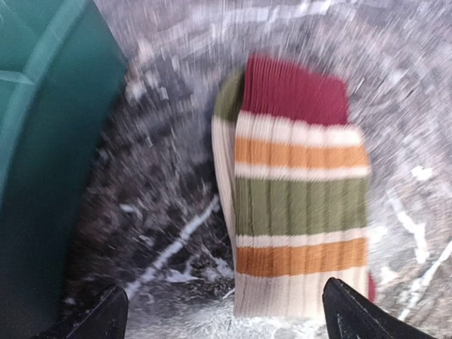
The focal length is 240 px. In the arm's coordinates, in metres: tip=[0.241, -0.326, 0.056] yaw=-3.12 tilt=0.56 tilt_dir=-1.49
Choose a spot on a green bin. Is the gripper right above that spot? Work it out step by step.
Green bin: pixel (63, 63)
Going straight down, the gripper lands at: (228, 269)
Error right in the picture ≈ -0.073 m
Error up in the picture ≈ 0.104 m
Picture right, in the arm's axes = (cos(yaw), sin(yaw)) = (cos(-3.12), sin(-3.12)) = (-1.000, -0.022)
Picture up, in the arm's axes = (-sin(yaw), cos(yaw)) = (0.022, -1.000)
Move = error right * picture right + error up * picture up = -0.073 * (-1.000, -0.022) + 0.104 * (0.022, -1.000) = (0.075, -0.102) m
Goal = tip + move = (0.241, -0.326) + (0.075, -0.102) = (0.316, -0.428) m
Length of the move = sqrt(0.075^2 + (-0.102)^2) = 0.127 m
Lined up (within 0.02 m)? 0.127 >= 0.02, so no
